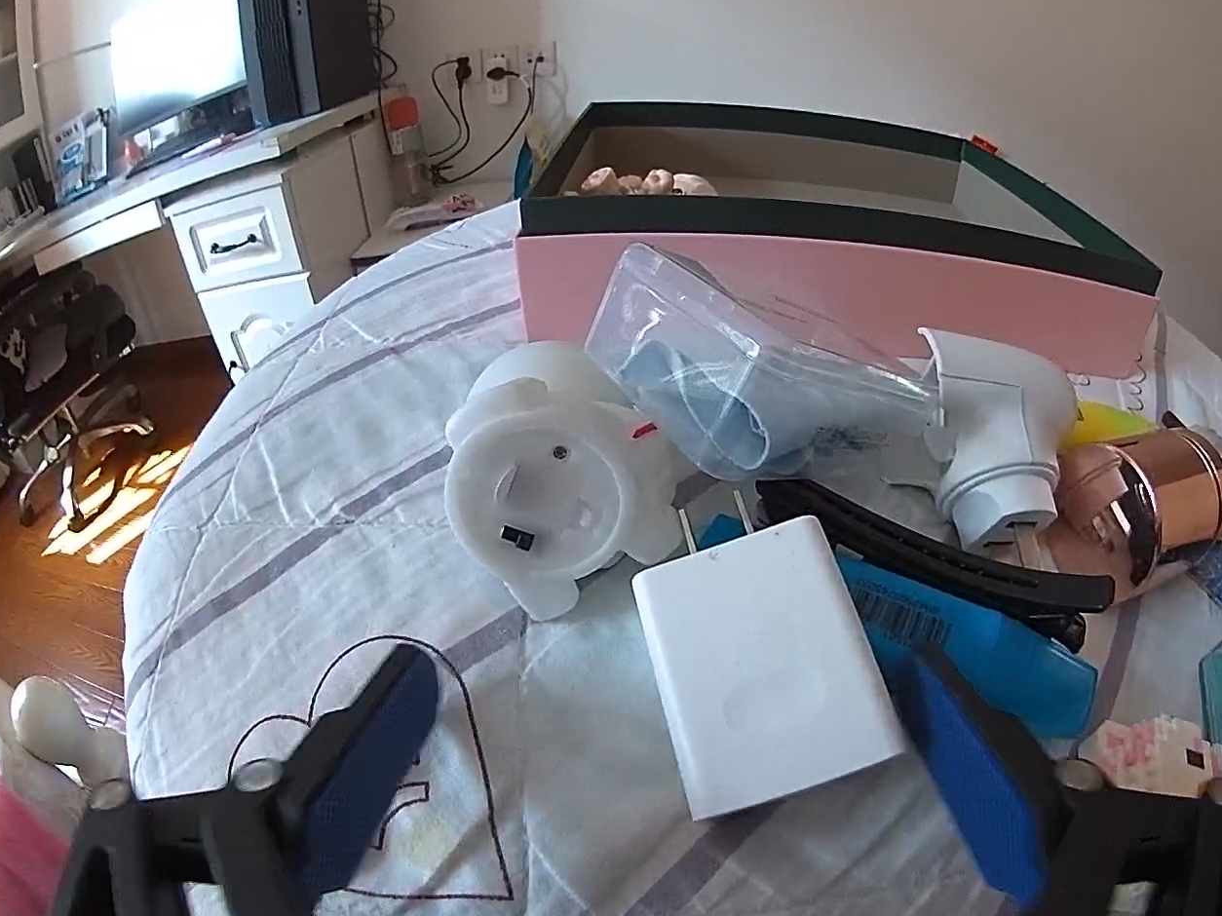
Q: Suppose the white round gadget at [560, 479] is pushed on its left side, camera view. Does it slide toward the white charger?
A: Yes
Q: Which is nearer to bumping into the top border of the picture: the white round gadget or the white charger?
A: The white round gadget
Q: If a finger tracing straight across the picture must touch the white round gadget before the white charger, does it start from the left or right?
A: Left
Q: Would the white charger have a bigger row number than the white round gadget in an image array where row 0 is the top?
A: Yes
